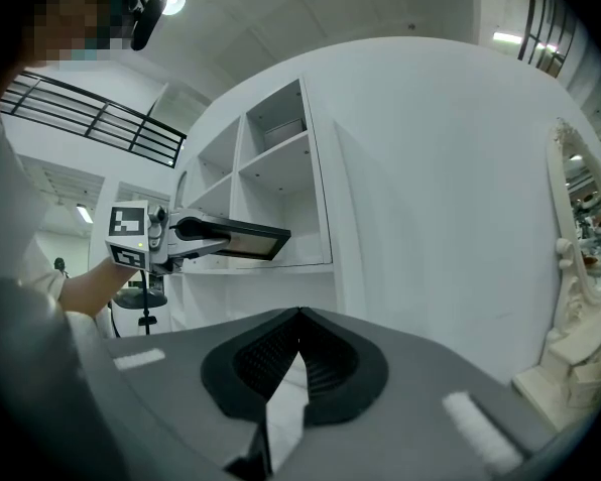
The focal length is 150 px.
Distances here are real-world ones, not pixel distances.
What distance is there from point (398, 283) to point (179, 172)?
1295 mm

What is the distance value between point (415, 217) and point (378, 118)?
41.8 centimetres

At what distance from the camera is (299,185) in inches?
22.33

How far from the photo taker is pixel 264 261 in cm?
34.5

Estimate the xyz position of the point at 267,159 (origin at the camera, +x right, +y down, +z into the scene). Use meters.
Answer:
(-0.098, -0.238, 0.413)

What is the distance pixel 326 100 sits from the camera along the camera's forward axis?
585 millimetres

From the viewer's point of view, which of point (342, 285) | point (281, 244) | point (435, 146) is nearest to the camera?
point (342, 285)

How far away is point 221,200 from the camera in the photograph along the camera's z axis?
2.079 ft

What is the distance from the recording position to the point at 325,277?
1.695ft

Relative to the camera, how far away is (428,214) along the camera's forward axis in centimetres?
36.9

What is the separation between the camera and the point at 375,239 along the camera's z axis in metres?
0.45

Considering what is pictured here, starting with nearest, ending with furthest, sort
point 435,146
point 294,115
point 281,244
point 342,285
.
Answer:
point 342,285, point 281,244, point 435,146, point 294,115

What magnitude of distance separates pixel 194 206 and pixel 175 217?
550 millimetres

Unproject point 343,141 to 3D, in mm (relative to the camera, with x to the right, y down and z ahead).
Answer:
(170, -394, 529)

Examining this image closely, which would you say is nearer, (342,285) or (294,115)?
(342,285)

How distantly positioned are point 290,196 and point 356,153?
0.31 m

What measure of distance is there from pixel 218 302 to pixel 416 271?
87.7 cm

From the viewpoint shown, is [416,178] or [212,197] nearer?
[416,178]

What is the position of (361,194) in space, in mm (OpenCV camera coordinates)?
(207, -157, 481)

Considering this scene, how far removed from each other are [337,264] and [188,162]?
1.03 meters

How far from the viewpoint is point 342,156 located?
52.5 centimetres

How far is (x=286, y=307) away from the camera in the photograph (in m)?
0.58
